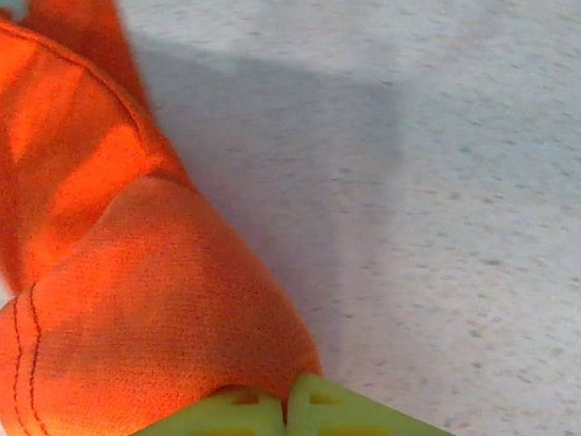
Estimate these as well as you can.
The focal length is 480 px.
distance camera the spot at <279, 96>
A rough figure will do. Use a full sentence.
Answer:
The spot at <279, 96> sits 0.35 m from the camera.
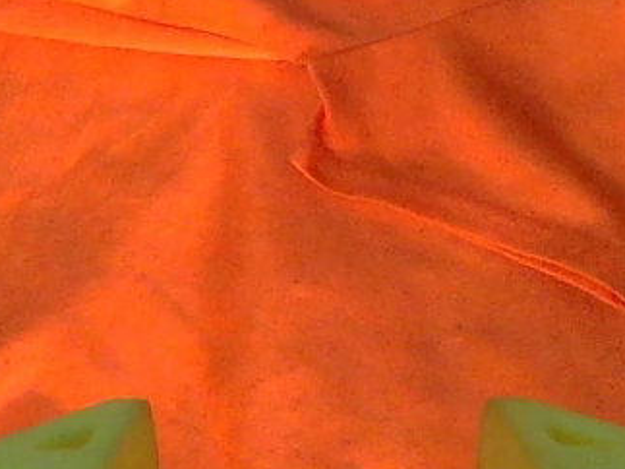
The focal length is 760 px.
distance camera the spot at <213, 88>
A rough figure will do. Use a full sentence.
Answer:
The spot at <213, 88> sits 0.36 m from the camera.
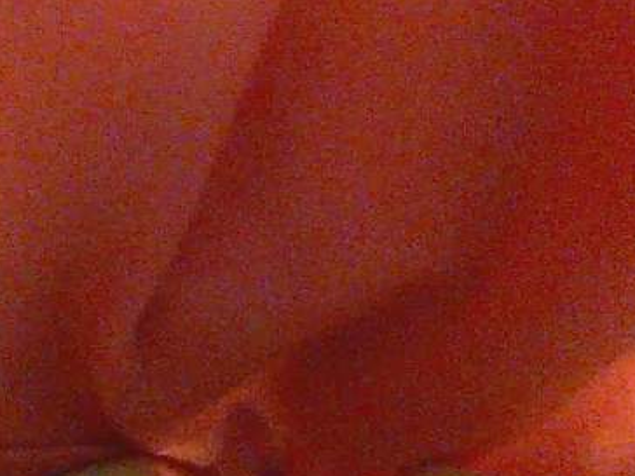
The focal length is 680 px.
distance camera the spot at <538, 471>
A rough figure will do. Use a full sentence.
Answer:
The spot at <538, 471> sits 0.10 m from the camera.
